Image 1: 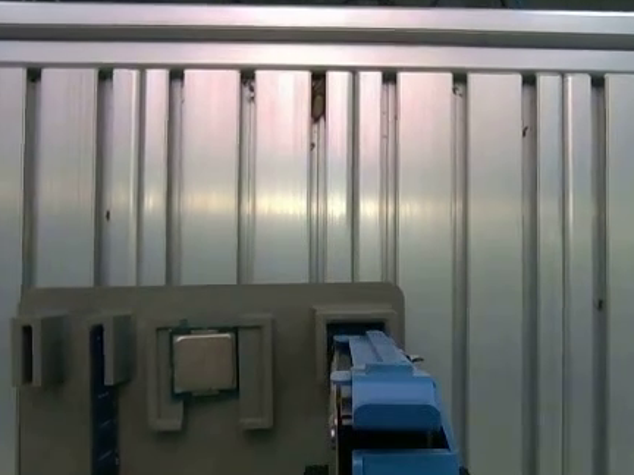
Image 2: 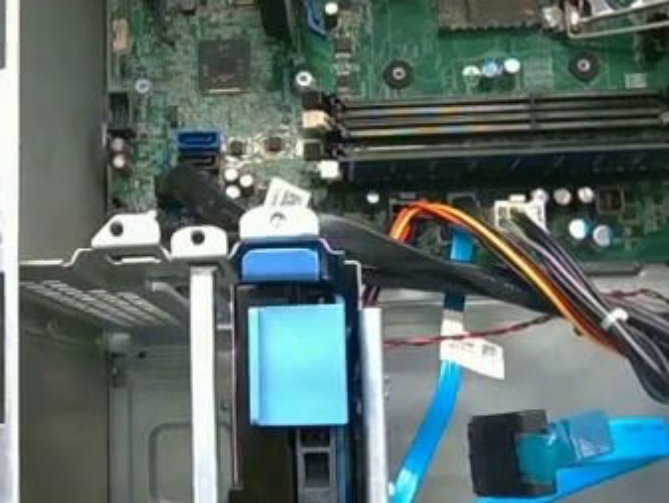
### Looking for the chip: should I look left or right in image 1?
Left.

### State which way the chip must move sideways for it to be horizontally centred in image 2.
Right.

